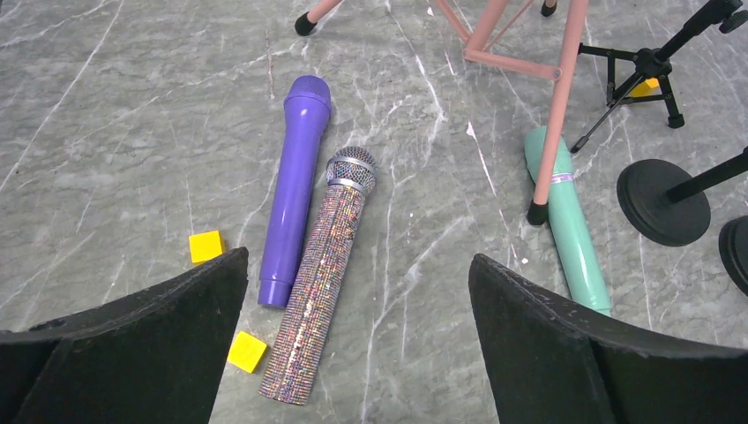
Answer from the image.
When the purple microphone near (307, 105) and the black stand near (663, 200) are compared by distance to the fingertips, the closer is the purple microphone.
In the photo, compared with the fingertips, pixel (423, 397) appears lower.
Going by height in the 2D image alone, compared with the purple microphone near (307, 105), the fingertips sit lower.
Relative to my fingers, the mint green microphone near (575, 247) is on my right.
